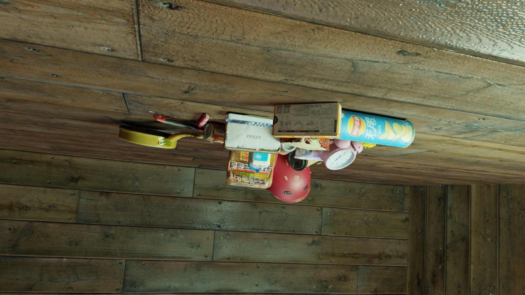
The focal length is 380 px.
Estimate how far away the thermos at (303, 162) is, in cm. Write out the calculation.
Edge pixels: (287, 158), (319, 158)
Physical span parallel to the image plane ≈ 11.9 cm
Span in the image = 319 - 287 = 32 px
Depth = focal length · physical span / span in the image = 380 · 11.9 / 32 = 141.3 cm
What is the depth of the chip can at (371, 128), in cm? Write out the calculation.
Edge pixels: (340, 124), (414, 136)
Physical span parallel to the image plane ≈ 17.8 cm
Span in the image = √((414 - 340)² + (136 - 124)²) = 75 px
Depth = focal length · physical span / span in the image = 380 · 17.8 / 75 = 90.2 cm
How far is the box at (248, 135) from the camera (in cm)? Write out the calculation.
Edge pixels: (224, 136), (280, 142)
Physical span parallel to the image plane ≈ 16.5 cm
Span in the image = √((280 - 224)² + (142 - 136)²) = 56 px
Depth = focal length · physical span / span in the image = 380 · 16.5 / 56 = 112.0 cm
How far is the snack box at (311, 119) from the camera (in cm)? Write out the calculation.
Edge pixels: (273, 120), (340, 121)
Physical span parallel to the image plane ≈ 15.2 cm
Span in the image = √((340 - 273)² + (121 - 120)²) = 67 px
Depth = focal length · physical span / span in the image = 380 · 15.2 / 67 = 86.2 cm
